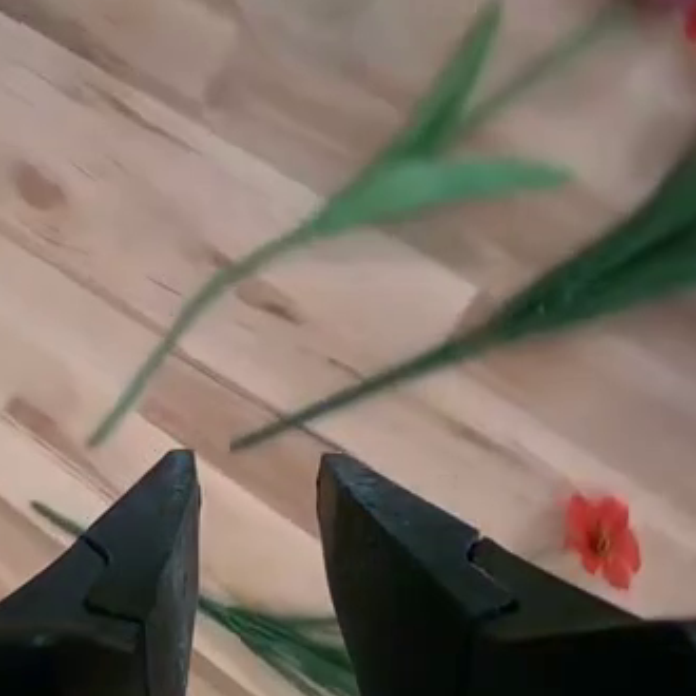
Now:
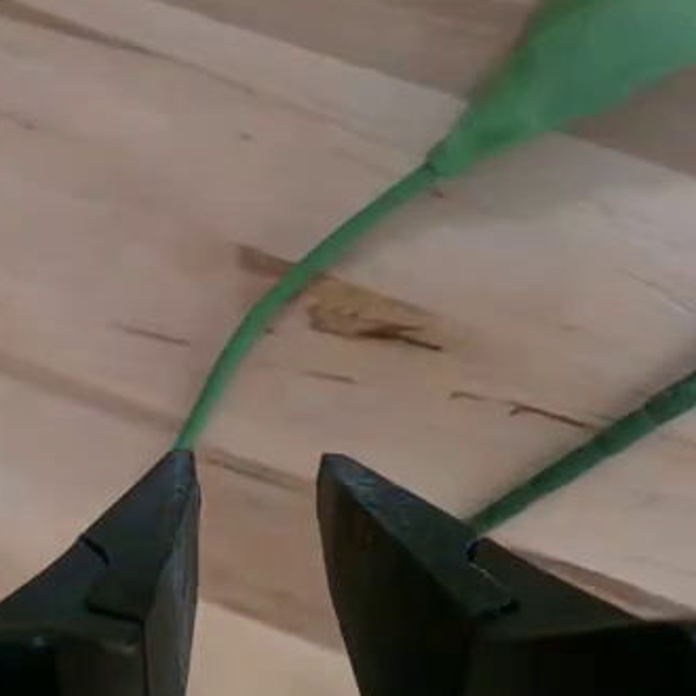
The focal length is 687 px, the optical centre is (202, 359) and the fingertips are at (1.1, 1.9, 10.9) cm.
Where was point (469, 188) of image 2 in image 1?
[327, 246]
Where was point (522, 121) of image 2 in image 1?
[349, 217]
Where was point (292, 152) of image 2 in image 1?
[246, 209]
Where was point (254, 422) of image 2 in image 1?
[203, 341]
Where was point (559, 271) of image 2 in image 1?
[361, 294]
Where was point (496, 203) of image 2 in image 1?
[338, 255]
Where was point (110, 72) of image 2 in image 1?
[169, 153]
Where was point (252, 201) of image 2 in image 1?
[223, 229]
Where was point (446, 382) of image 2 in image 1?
[297, 340]
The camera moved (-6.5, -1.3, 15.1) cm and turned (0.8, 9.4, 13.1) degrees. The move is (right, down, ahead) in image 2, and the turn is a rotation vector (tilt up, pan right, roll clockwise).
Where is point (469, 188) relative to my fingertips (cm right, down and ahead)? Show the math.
Match in image 1: (327, 246)
Lens distortion: small
Without the rotation = (327, 246) rotated by (-0.8, -9.4, -13.1) degrees = (187, 245)
Shift in x = 187 - 469 = -282 px
Pixels from centre = 187 - 202 = -15 px
Depth = (focal length · move right - pixels from centre · move ahead) / shift = (687 · (-6.5) - (-15) · 15.1) / (-282) = (-4465.5 - (-226.5)) / (-282) = -4239 / (-282) = 15.0 cm
Right of the camera = (x - centre x) · depth / focal length = (469 - 202) · 15.0 / 687 = 5.8 cm
Down from the camera = (y - centre y) · depth / focal length = (188 - 359) · 15.0 / 687 = -3.7 cm
Offset = (right, down, depth) - fingertips = (5.8, -3.7, 15.0) - (1.1, 1.9, 10.9) = (4.7, -5.6, 4.1) cm
Between the fingers? no
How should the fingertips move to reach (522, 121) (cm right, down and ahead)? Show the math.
Match in image 1: (349, 217)
Lens distortion: small
Without the rotation = (349, 217) rotated by (-0.8, -9.4, -13.1) degrees = (201, 213)
Shift in x = 201 - 522 = -321 px
Pixels from centre = 201 - 202 = -1 px
Depth = (focal length · move right - pixels from centre · move ahead) / shift = (687 · (-6.5) - (-1) · 15.1) / (-321) = (-4465.5 - (-15.1)) / (-321) = -4450.4 / (-321) = 13.9 cm
Right of the camera = (x - centre x) · depth / focal length = (522 - 202) · 13.9 / 687 = 6.5 cm
Down from the camera = (y - centre y) · depth / focal length = (121 - 359) · 13.9 / 687 = -4.8 cm
Offset = (right, down, depth) - fingertips = (6.5, -4.8, 13.9) - (1.1, 1.9, 10.9) = (5.4, -6.7, 3.0) cm
Between the fingers? no
